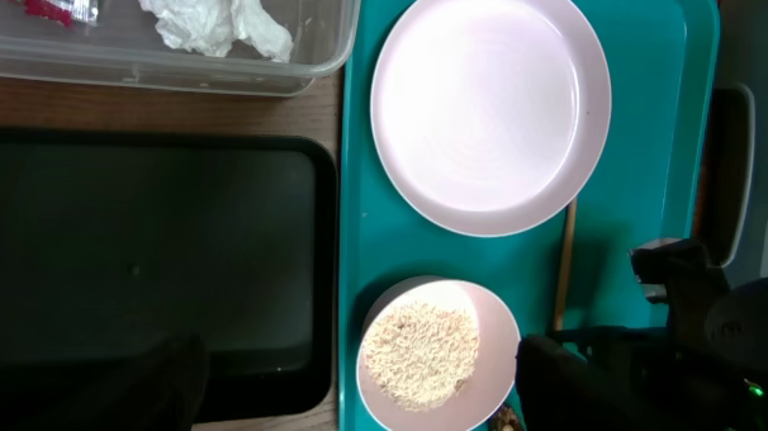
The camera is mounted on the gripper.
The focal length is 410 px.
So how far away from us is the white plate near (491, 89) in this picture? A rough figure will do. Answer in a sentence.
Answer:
The white plate near (491, 89) appears at a camera distance of 31 cm.
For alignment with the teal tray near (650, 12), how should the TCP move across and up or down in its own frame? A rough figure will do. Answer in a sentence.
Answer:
The alignment correction needed for the teal tray near (650, 12) in gripper coordinates is 23 cm right and 7 cm up.
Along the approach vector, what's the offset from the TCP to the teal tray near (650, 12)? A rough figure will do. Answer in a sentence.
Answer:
The axial distance from the jaws to the teal tray is 29 cm.
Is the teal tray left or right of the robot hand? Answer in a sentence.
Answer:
To grasp the teal tray, the jaws have to slide right.
